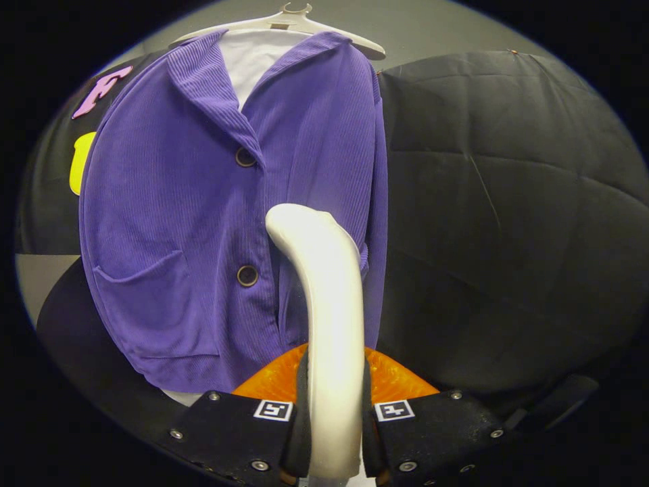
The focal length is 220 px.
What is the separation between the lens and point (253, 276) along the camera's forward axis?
0.206m

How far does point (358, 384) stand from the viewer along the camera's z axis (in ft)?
0.292

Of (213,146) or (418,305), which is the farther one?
(418,305)

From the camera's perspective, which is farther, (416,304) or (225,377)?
(416,304)

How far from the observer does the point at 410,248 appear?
64.6 centimetres

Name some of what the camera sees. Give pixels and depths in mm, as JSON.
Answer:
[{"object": "white steamer handle", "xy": [328, 325], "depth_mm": 111}, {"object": "purple cardigan", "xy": [180, 223], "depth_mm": 179}]

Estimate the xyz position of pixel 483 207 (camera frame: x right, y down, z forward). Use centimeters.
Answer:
(39.2, -10.7, 44.1)

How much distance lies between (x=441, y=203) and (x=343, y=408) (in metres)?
0.611

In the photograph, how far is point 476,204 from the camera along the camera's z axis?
1.508 feet

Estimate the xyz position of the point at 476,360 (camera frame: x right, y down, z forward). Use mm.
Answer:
(418, 367, 422)

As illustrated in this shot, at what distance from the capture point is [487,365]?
0.390 metres

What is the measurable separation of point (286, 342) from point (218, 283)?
0.104 meters

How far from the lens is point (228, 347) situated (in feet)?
0.635

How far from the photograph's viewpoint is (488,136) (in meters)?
0.395

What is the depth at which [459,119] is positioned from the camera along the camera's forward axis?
464 mm

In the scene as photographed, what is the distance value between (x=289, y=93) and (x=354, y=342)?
252 mm

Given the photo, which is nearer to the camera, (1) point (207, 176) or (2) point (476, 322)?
(1) point (207, 176)

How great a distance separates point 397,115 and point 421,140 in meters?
0.190
